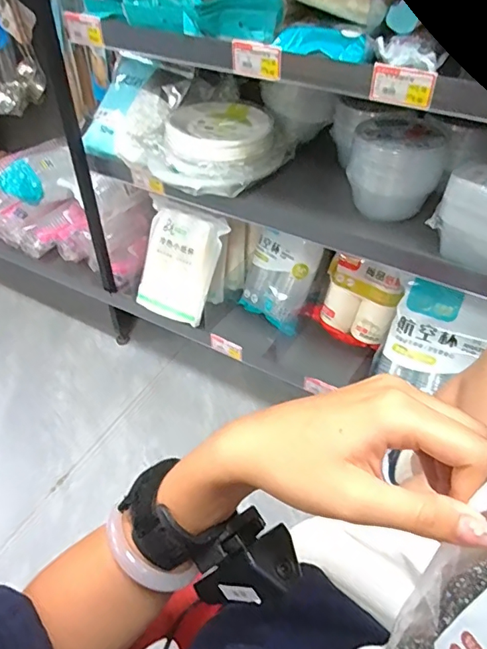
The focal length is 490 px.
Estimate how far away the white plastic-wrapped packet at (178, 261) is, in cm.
98.9
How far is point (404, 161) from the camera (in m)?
0.708
